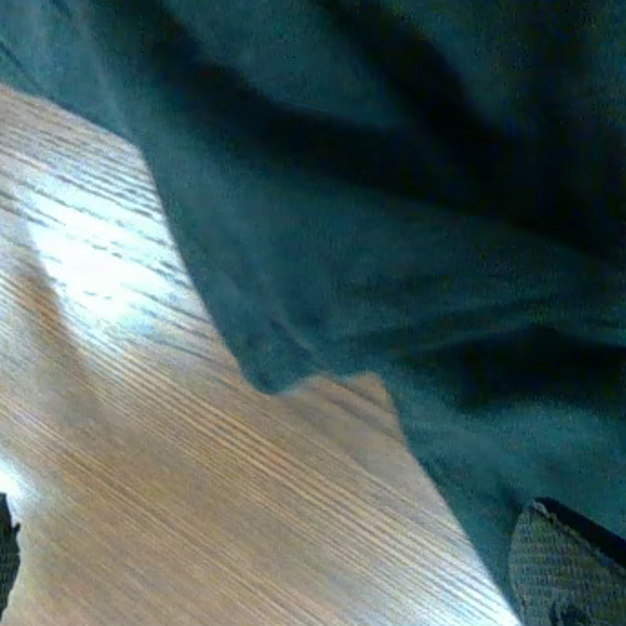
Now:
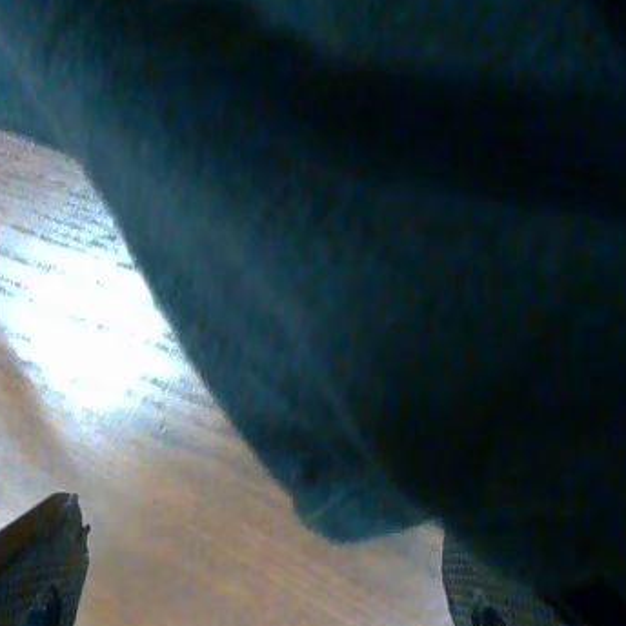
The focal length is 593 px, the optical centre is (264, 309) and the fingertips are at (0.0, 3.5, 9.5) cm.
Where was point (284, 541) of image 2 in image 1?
[258, 434]
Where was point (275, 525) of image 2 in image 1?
[253, 418]
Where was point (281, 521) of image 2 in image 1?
[255, 413]
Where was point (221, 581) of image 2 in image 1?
[223, 469]
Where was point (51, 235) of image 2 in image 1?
[87, 185]
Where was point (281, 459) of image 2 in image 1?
[234, 334]
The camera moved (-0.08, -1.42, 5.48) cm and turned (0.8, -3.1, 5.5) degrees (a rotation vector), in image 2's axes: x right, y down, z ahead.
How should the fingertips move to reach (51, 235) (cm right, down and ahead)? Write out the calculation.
Same point in image 1: (87, 185)
Lens distortion: small
Corrected for the turn = (87, 185) rotated by (-0.8, 3.1, -5.5) degrees = (111, 211)
Disparity in x = 111 − 51 = 60 px
Pixels from centre = 111 − 264 = -153 px
Depth = (focal length × move right − pixels from centre × move ahead) ÷ disparity = (593 × (-0.08) − (-153) × 5.48) ÷ 60 = (-47.44 − (-838.44)) ÷ 60 = 791 ÷ 60 = 13.2 cm
Right of the camera = (x − centre x) × depth ÷ focal length = (51 − 264) × 13.2 ÷ 593 = -4.7 cm
Down from the camera = (y − centre y) × depth ÷ focal length = (235 − 309) × 13.2 ÷ 593 = -1.6 cm
From the fingertips = (right, down, depth) − fingertips = (-4.7, -1.6, 13.2) − (0.0, 3.5, 9.5) = (-4.7, -5.1, 3.7) cm
Between the fingers? no
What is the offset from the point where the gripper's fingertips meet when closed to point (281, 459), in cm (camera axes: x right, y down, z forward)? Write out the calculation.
Same point in image 1: (234, 334)
Lens distortion: small
Corrected for the turn = (234, 334) rotated by (-0.8, 3.1, -5.5) degrees = (269, 343)
Disparity in y = 343 − 459 = -116 px
Pixels from centre = 343 − 309 = 34 px
Depth = (focal length × move down − pixels from centre × move ahead) ÷ disparity = (593 × (-1.42) − 34 × 5.48) ÷ (-116) = (-842.06 − 186.32) ÷ (-116) = -1028.38 ÷ (-116) = 8.9 cm
Right of the camera = (x − centre x) × depth ÷ focal length = (281 − 264) × 8.9 ÷ 593 = 0.3 cm
Down from the camera = (y − centre y) × depth ÷ focal length = (459 − 309) × 8.9 ÷ 593 = 2.3 cm
From the fingertips = (right, down, depth) − fingertips = (0.3, 2.3, 8.9) − (0.0, 3.5, 9.5) = (0.3, -1.2, -0.6) cm
Between the fingers? maybe
